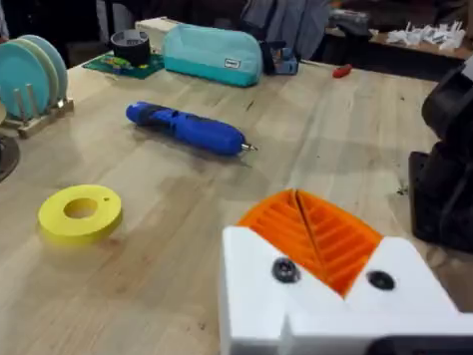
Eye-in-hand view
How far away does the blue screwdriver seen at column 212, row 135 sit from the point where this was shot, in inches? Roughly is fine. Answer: 20 inches
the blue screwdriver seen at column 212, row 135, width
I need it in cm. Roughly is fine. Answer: 4 centimeters
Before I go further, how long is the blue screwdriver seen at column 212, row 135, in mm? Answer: 216 millimeters
